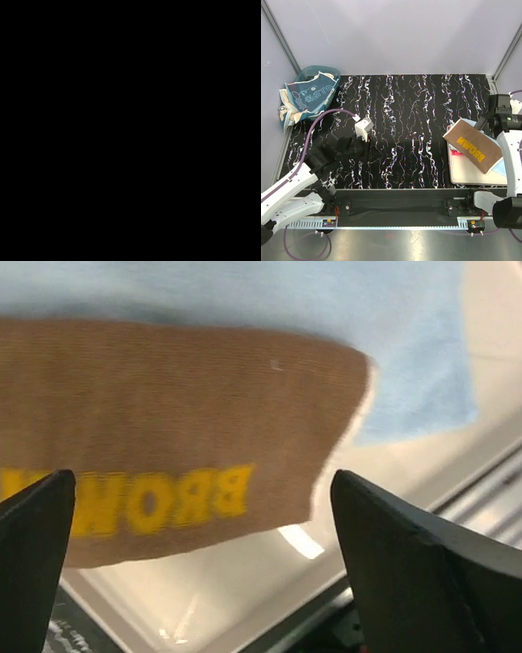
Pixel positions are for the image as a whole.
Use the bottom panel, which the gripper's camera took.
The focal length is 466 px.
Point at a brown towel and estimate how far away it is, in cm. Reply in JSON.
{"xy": [121, 418], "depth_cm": 23.4}
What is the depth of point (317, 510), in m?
0.334
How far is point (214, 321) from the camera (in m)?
0.245
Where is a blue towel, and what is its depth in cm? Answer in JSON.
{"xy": [322, 263], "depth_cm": 24.7}
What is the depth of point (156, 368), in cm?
22.9
